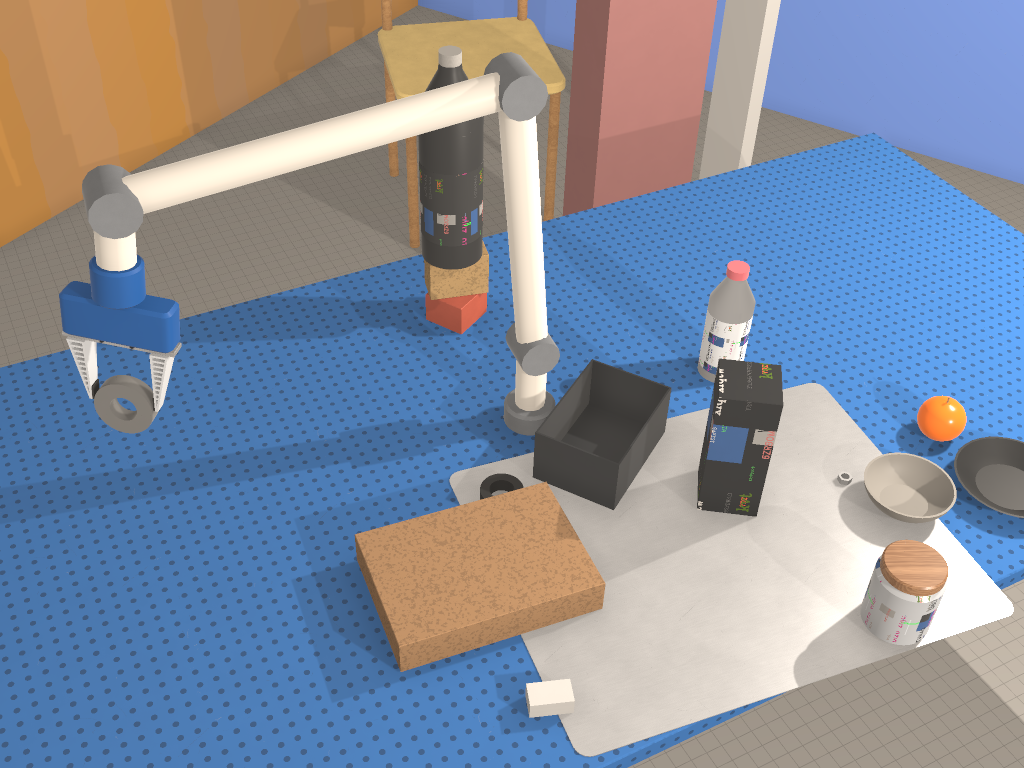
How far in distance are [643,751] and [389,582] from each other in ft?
1.10

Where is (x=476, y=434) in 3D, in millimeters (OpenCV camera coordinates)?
(-48, 68, 1577)

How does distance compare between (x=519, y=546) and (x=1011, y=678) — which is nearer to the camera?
(x=519, y=546)

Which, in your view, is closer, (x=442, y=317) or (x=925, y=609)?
(x=925, y=609)

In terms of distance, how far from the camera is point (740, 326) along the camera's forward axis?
1.60 metres

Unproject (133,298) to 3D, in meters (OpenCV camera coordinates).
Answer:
(-0.399, -0.090, 1.229)

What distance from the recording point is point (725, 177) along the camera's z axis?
82.45 inches

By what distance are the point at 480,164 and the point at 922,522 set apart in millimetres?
736

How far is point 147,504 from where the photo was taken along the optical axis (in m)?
1.47

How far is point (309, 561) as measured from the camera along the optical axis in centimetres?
140.4

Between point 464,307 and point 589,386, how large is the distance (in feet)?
0.79

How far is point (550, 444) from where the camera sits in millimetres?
1463

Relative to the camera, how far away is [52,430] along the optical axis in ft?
5.12

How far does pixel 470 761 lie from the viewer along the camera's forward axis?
1.21m

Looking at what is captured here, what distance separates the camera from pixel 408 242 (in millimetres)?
3234

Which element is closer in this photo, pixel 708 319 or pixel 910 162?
pixel 708 319

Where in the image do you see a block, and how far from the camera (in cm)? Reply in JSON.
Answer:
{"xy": [549, 698], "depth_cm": 124.1}

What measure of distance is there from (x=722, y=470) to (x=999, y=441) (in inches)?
16.43
